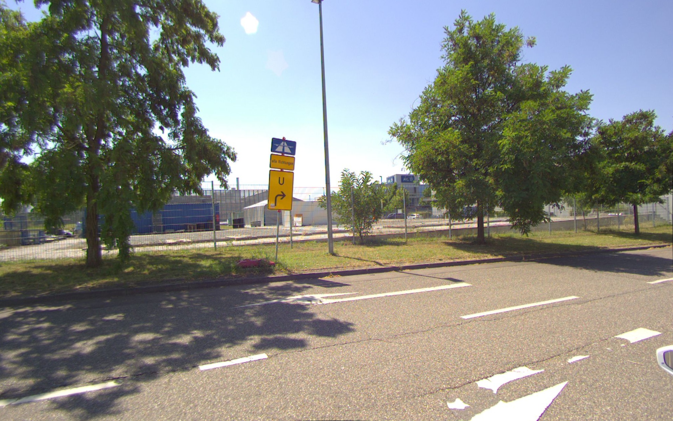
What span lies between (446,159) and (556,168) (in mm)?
4129

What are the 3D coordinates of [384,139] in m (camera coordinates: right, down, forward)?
(1.93, -3.01, 14.75)

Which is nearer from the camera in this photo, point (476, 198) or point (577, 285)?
point (577, 285)

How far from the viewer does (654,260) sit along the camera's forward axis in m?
11.1

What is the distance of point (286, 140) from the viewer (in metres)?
8.15

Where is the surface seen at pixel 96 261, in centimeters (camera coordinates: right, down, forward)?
(-550, 106, 781)

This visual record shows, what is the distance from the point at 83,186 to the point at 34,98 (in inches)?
64.3

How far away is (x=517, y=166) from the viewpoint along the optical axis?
40.4ft

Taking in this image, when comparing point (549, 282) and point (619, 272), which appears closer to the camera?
point (549, 282)

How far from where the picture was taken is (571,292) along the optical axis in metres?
6.59

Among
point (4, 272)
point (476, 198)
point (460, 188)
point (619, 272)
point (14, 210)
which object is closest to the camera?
point (4, 272)

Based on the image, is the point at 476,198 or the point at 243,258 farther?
the point at 476,198

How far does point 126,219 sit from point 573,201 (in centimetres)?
2320

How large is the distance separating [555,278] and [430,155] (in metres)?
6.33

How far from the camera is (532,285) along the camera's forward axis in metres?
7.10

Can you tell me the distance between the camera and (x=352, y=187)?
1309 cm

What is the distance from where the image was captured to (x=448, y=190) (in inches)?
492

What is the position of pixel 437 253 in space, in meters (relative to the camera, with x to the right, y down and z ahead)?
(3.02, 1.18, 10.54)

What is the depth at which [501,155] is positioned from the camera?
37.5 ft

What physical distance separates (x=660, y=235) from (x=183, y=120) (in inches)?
924

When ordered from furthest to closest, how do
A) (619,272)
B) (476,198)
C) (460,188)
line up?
(476,198), (460,188), (619,272)

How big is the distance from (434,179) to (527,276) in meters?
7.18

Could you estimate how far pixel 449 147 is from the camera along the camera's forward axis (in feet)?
40.4
